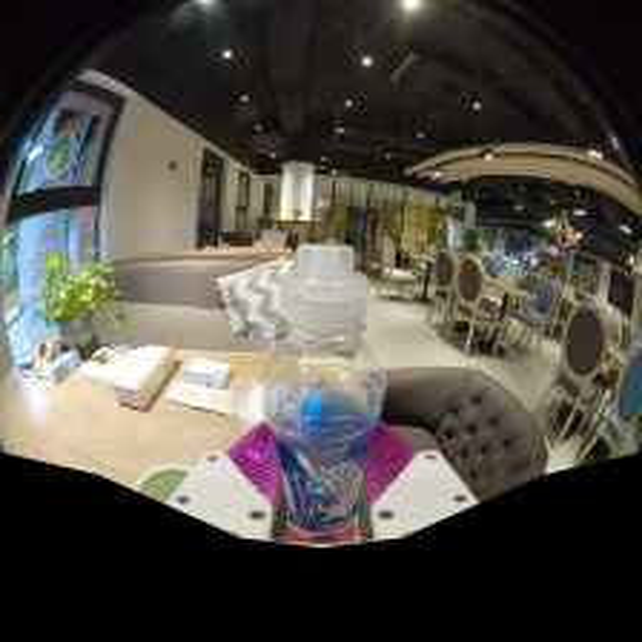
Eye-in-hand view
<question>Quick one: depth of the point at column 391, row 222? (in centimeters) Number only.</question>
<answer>595.1</answer>
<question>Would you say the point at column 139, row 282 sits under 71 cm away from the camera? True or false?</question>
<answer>false</answer>
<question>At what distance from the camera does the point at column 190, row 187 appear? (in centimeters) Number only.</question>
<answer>269.5</answer>
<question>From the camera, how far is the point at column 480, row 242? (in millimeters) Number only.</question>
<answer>5779</answer>
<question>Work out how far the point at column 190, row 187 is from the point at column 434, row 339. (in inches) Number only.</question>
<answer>142.6</answer>
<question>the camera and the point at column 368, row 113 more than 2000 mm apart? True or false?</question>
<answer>true</answer>
